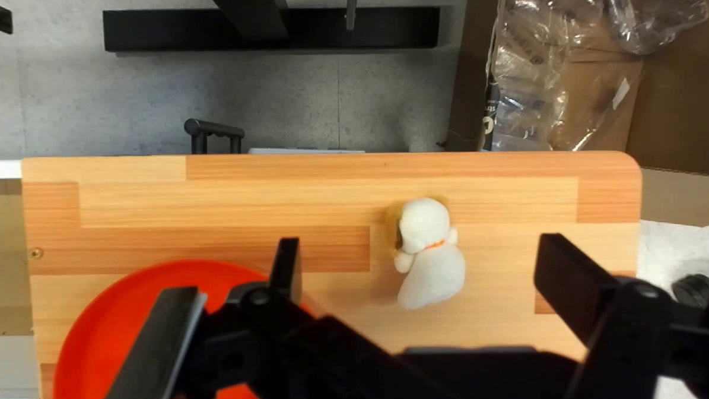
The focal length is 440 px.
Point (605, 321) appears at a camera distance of 9.8 cm.
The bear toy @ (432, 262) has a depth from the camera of 24.8 cm.
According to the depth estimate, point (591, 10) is 79.0 cm from the camera.
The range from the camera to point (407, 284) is 25.3 cm.
